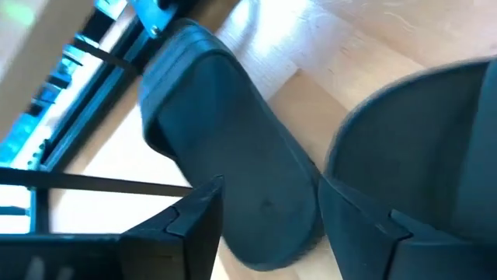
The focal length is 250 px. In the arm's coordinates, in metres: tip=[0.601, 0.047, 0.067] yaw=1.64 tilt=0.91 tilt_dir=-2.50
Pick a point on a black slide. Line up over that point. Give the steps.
Black slide: at (213, 127)
Where the gripper would land: (324, 203)
Gap right in the picture ≈ -0.067 m
Gap up in the picture ≈ 0.058 m
Picture right, in the arm's axes = (cos(yaw), sin(yaw)) = (cos(1.64), sin(1.64)) = (-0.069, 0.998)
Picture up, in the arm's axes = (-sin(yaw), cos(yaw)) = (-0.998, -0.069)
Move = gap right · picture right + gap up · picture up = -0.067 · (-0.069, 0.998) + 0.058 · (-0.998, -0.069) = (-0.053, -0.071) m
Goal = tip + move = (0.601, 0.047) + (-0.053, -0.071) = (0.548, -0.024) m
Distance to move = √((-0.053)² + (-0.071)²) = 0.089 m
Lined up to begin with (within 0.02 m)? 0.089 ≥ 0.02, so no
